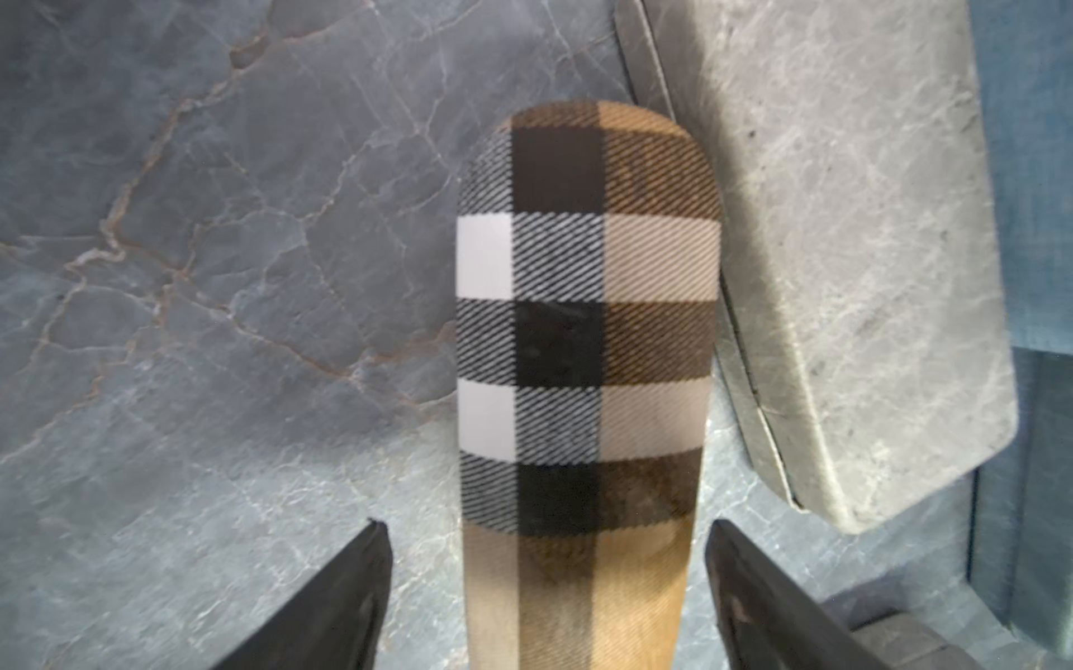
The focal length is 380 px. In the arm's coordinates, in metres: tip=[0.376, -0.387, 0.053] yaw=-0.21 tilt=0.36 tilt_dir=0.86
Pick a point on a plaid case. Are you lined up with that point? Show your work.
Plaid case: at (590, 213)
Going straight down, the gripper lands at: (541, 543)
Offset right in the image ≈ 0.008 m
Offset up in the image ≈ 0.074 m
Image right, in the arm's axes = (cos(yaw), sin(yaw)) = (cos(-0.21), sin(-0.21)) = (0.978, -0.208)
Image up, in the arm's axes = (-sin(yaw), cos(yaw)) = (0.208, 0.978)
Move = offset right × image right + offset up × image up = 0.008 × (0.978, -0.208) + 0.074 × (0.208, 0.978) = (0.023, 0.071) m
New position = tip + move = (0.376, -0.387) + (0.023, 0.071) = (0.399, -0.316) m
Distance to move = √(0.023² + 0.071²) = 0.075 m
Lined up (within 0.02 m)? 0.075 ≥ 0.02, so no
